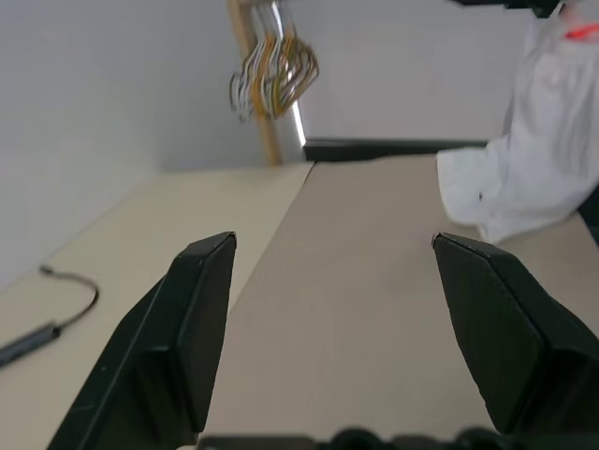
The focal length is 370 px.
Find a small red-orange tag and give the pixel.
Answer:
[580,32]

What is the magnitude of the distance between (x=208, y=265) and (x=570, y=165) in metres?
0.485

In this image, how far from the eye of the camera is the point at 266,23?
2.225ft

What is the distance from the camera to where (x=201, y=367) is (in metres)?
0.070

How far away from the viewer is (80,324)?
472mm

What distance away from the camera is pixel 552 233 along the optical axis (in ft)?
1.375

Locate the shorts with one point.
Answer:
[524, 169]

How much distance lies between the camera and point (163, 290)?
69 mm

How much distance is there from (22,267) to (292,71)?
0.580 metres

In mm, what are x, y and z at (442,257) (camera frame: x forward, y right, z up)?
(103, 41, -9)

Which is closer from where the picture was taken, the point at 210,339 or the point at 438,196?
the point at 210,339

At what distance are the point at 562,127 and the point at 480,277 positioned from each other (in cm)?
43.8

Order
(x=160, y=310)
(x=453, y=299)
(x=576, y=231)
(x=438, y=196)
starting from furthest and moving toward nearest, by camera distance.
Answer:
(x=438, y=196), (x=576, y=231), (x=453, y=299), (x=160, y=310)

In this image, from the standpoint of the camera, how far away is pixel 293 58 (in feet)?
2.390

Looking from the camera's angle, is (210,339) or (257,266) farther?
(257,266)

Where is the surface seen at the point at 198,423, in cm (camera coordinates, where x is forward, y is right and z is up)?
(7.0, -1.9, -3.7)

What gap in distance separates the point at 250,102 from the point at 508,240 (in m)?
0.438

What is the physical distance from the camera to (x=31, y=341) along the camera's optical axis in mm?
444

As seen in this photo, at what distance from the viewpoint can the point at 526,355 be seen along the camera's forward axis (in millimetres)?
64
